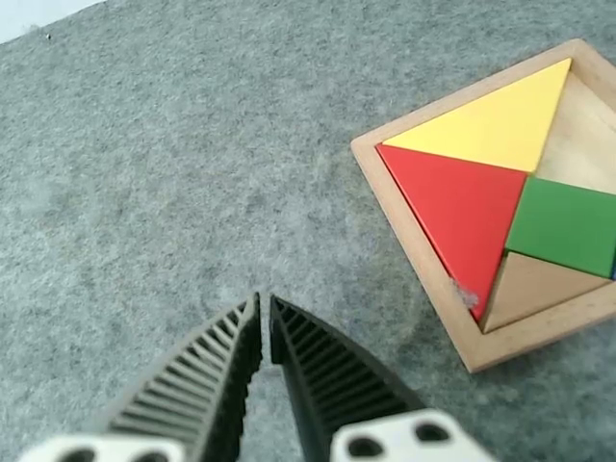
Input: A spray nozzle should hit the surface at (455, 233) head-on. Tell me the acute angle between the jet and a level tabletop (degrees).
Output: 89°
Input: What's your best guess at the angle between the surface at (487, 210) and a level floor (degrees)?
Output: 0°
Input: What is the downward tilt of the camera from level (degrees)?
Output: 56°
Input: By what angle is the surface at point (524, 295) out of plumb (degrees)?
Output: 88°
